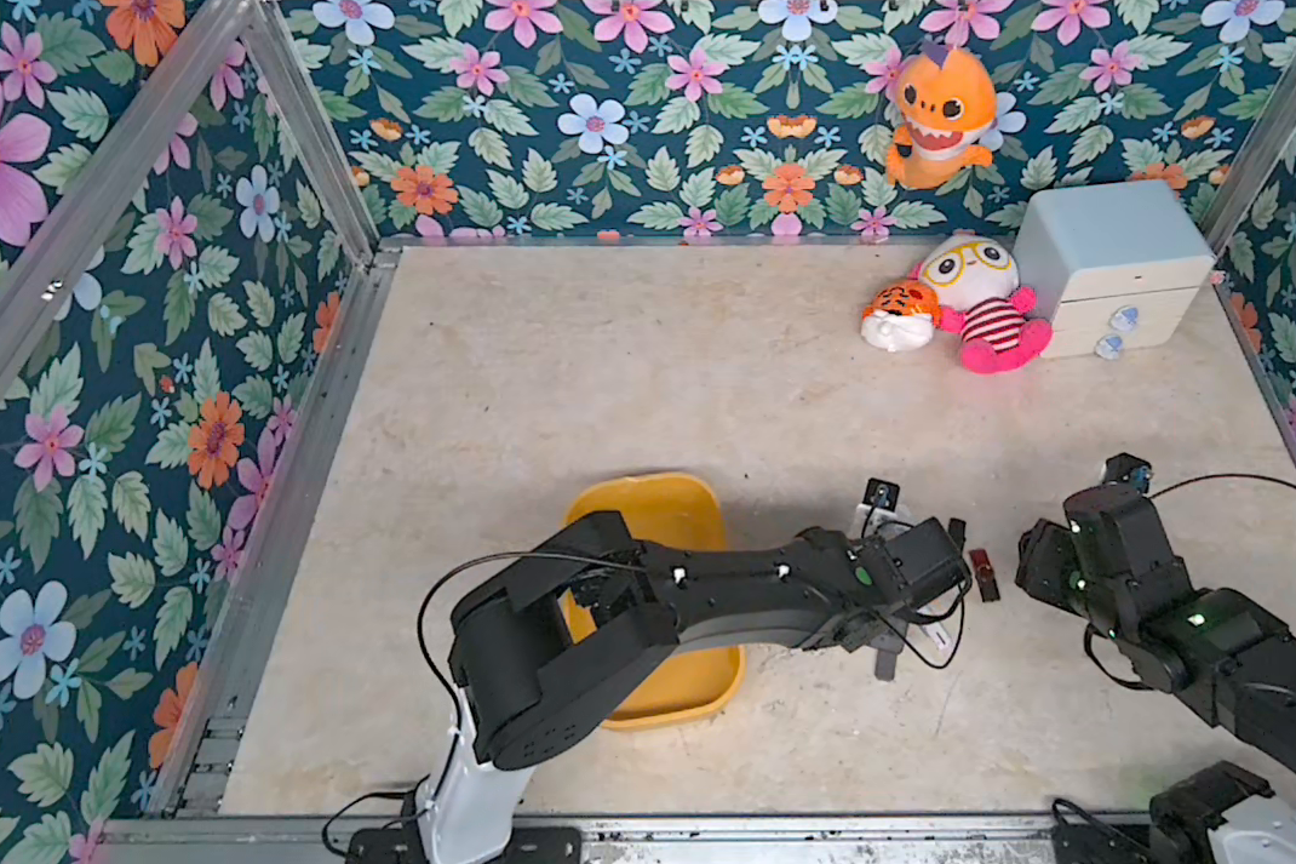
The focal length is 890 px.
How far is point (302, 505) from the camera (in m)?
1.015
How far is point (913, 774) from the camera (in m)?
0.807
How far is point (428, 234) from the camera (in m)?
1.265
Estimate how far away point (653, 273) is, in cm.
120.7
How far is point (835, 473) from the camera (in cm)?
101.8
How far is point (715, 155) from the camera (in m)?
1.164
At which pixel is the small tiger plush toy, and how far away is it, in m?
(902, 313), 1.076 m
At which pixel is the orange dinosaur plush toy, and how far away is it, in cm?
(946, 98), 98.2 cm
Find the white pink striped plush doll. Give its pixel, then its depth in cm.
(970, 281), 109.4 cm
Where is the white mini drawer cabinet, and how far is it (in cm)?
(1108, 269), 100.8 cm
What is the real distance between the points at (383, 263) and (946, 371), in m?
0.783
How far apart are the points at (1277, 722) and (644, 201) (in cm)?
91.6
